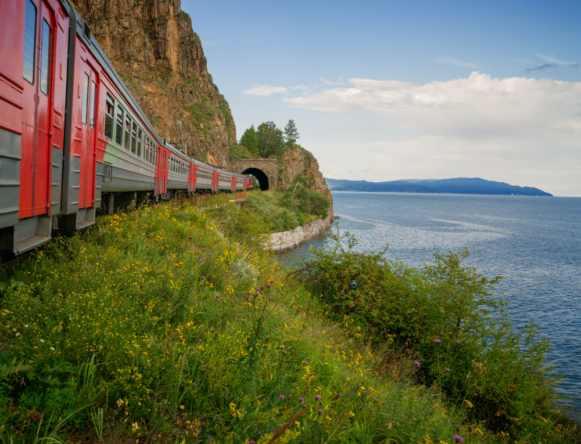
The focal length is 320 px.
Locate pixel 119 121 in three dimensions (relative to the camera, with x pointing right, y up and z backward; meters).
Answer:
(-4.02, 2.38, -7.66)

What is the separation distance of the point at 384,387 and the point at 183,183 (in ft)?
58.6

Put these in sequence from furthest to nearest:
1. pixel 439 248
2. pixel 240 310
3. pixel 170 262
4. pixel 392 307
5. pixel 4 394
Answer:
pixel 439 248 > pixel 392 307 > pixel 170 262 > pixel 240 310 > pixel 4 394

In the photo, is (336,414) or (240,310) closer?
(336,414)

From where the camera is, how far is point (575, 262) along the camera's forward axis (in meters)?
39.1

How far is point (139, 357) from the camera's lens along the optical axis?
3172 mm

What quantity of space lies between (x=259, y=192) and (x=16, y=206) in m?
52.2

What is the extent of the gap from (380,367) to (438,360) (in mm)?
2348

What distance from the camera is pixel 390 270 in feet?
39.5

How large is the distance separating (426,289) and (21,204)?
1044cm

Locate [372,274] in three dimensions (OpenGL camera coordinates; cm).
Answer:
(293, -190, -1164)

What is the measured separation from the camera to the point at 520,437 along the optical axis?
288 inches

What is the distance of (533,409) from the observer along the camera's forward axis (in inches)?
320

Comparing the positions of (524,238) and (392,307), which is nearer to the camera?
(392,307)

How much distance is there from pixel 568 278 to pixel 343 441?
1473 inches

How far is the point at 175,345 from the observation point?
330 cm

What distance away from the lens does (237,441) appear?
2613 mm

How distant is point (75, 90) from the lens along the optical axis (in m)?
4.72

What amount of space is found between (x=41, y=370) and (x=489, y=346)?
430 inches

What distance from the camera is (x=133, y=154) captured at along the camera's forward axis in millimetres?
9016

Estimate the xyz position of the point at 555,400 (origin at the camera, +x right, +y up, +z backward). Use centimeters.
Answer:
(819, -552, -1002)

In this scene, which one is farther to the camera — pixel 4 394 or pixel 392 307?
pixel 392 307

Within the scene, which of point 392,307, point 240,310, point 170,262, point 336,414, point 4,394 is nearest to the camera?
point 4,394
